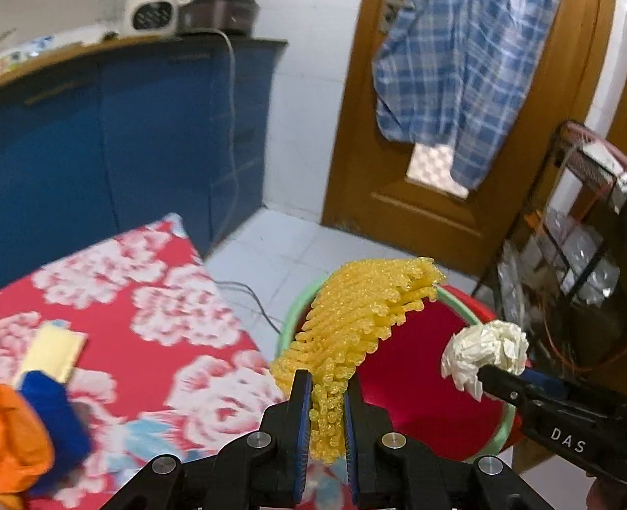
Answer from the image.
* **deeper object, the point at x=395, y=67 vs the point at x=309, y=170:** the point at x=309, y=170
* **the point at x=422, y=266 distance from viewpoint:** 5.6 inches
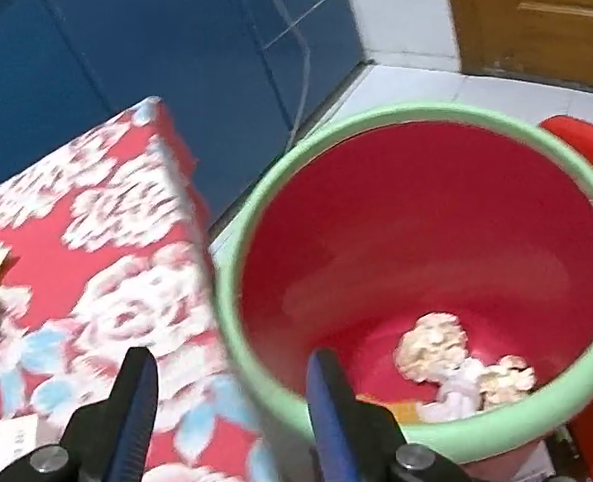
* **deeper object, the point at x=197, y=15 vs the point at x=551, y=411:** the point at x=197, y=15
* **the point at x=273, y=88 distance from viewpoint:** 45.3 inches
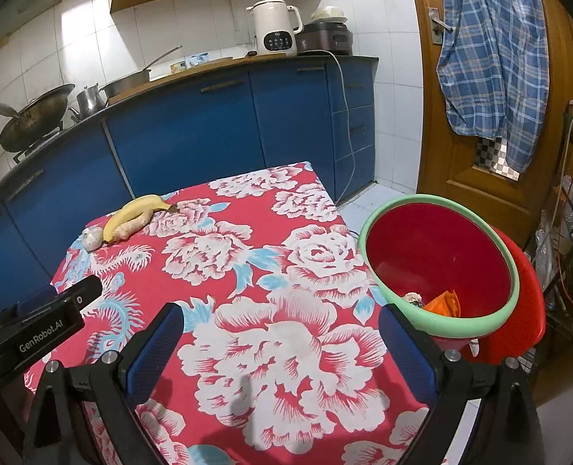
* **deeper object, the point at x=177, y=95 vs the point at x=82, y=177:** the point at x=177, y=95
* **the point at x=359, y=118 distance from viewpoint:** 43.6 inches
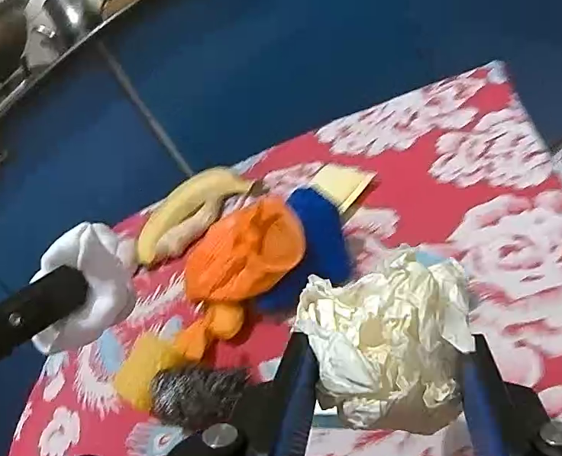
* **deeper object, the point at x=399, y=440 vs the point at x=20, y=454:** the point at x=20, y=454
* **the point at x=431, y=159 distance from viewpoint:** 14.6 inches
